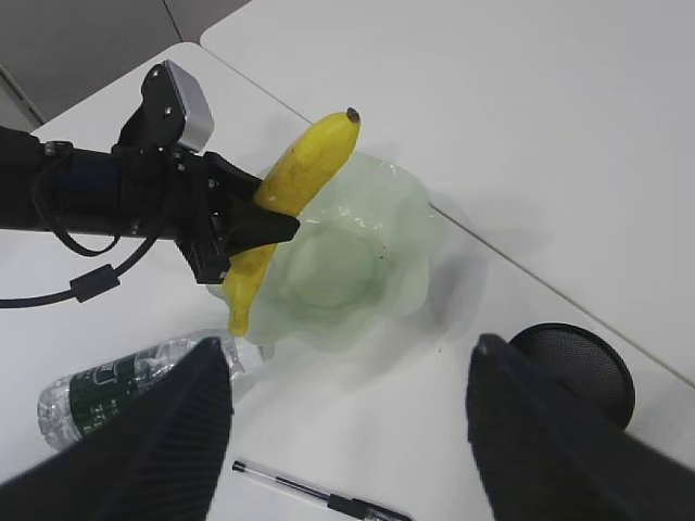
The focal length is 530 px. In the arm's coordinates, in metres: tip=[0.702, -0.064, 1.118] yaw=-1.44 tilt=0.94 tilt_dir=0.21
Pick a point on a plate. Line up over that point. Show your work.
Plate: at (369, 261)
Where the gripper would land: (386, 485)
Offset right in the picture ≈ -0.006 m
Offset up in the picture ≈ 0.206 m
Picture right, in the arm's axes = (cos(yaw), sin(yaw)) = (cos(-1.44), sin(-1.44)) = (0.130, -0.991)
Picture up, in the arm's axes = (-sin(yaw), cos(yaw)) = (0.991, 0.130)
Move = offset right · picture right + offset up · picture up = -0.006 · (0.130, -0.991) + 0.206 · (0.991, 0.130) = (0.203, 0.033) m
Goal = tip + move = (0.702, -0.064) + (0.203, 0.033) = (0.905, -0.031) m
Distance to move = √(0.203² + 0.033²) = 0.206 m
Lined up already (within 0.02 m)? 0.206 ≥ 0.02, so no
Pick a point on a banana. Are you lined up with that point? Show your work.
Banana: at (293, 183)
Where the gripper would land: (386, 485)
Offset right in the picture ≈ -0.049 m
Offset up in the picture ≈ 0.172 m
Picture right, in the arm's axes = (cos(yaw), sin(yaw)) = (cos(-1.44), sin(-1.44)) = (0.130, -0.991)
Picture up, in the arm's axes = (-sin(yaw), cos(yaw)) = (0.991, 0.130)
Move = offset right · picture right + offset up · picture up = -0.049 · (0.130, -0.991) + 0.172 · (0.991, 0.130) = (0.164, 0.071) m
Goal = tip + move = (0.702, -0.064) + (0.164, 0.071) = (0.866, 0.007) m
Distance to move = √(0.164² + 0.071²) = 0.179 m
Lined up (within 0.02 m)? 0.179 ≥ 0.02, so no
